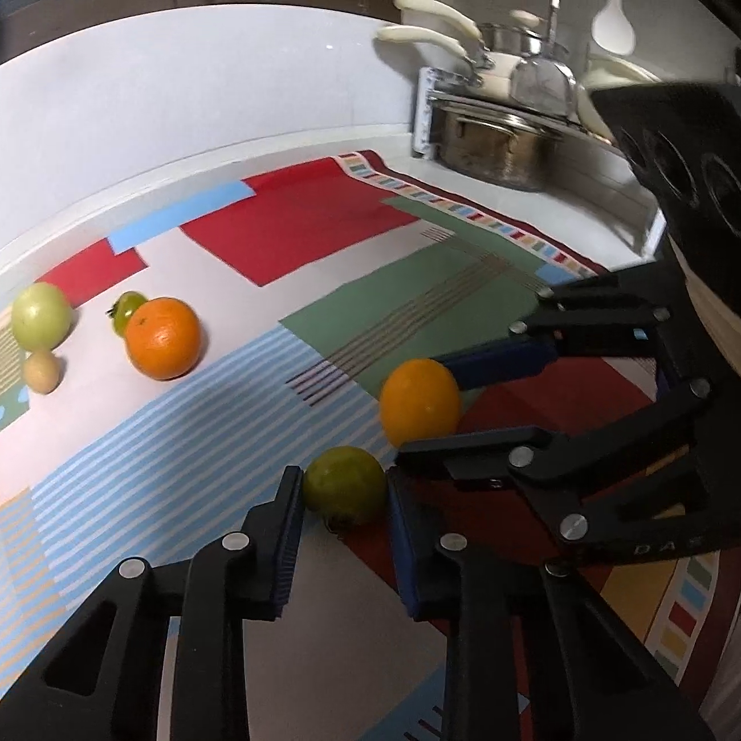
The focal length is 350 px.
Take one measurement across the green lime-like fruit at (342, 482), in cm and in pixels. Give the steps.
Physical size ≈ 2.7 cm
Edges: (331, 449), (357, 526)
Size in pixels = √((357 - 331)² + (526 - 449)²) = 81 px
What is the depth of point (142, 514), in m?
0.118
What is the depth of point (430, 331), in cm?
18.9
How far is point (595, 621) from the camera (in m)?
0.045
